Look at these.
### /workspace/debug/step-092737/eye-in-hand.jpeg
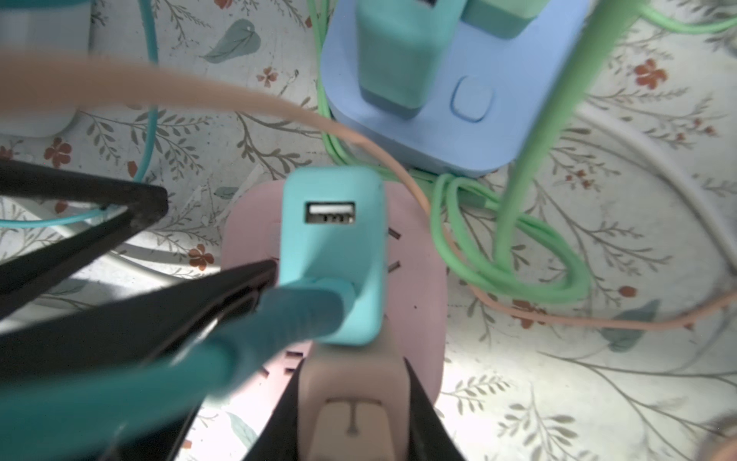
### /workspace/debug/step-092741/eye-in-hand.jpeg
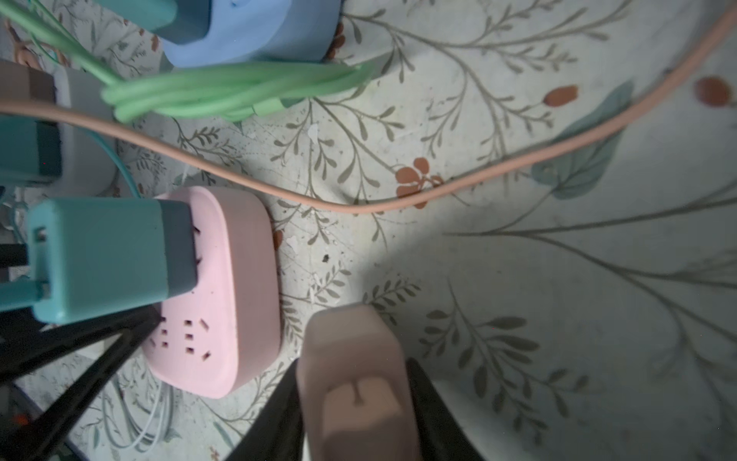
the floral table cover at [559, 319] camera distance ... 3.2 in
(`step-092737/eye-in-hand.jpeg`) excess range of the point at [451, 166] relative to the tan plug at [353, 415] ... 2.1 in
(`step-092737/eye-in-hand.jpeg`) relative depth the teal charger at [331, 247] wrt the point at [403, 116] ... -1.7 in
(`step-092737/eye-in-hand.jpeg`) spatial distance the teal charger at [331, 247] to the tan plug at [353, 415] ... 1.4 in
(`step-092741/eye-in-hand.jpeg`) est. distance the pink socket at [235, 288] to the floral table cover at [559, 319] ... 4.8 in
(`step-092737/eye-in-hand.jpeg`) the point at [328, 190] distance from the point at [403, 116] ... 2.4 in
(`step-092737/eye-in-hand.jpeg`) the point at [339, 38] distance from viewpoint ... 4.4 in
